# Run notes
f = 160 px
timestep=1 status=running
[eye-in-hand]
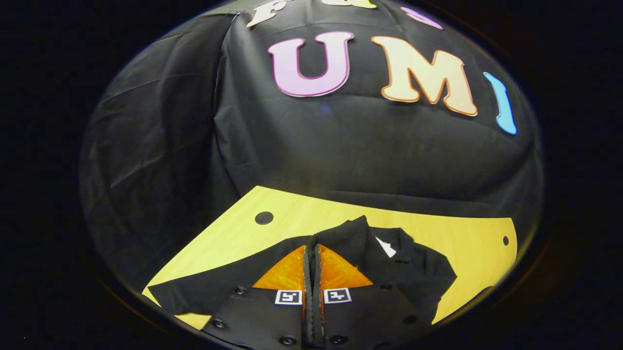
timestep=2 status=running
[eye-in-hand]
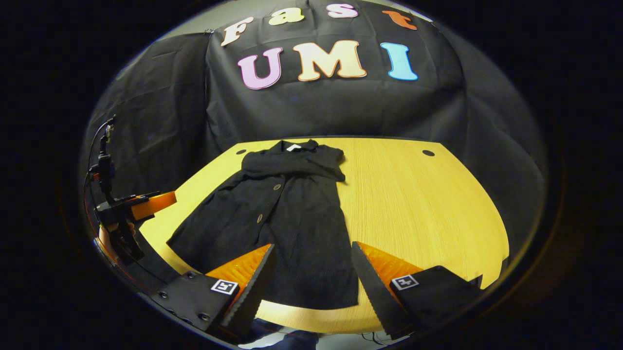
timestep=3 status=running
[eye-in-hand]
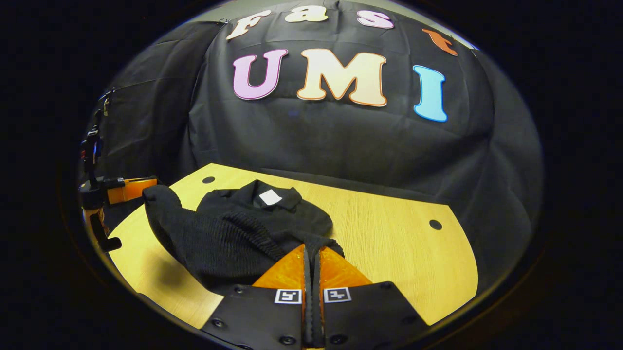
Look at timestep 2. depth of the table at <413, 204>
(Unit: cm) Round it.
29 cm
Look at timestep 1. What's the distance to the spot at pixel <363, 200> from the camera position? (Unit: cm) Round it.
56 cm
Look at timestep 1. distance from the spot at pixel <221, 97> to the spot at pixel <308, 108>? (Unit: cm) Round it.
43 cm
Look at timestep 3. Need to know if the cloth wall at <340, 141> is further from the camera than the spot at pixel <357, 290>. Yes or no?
yes
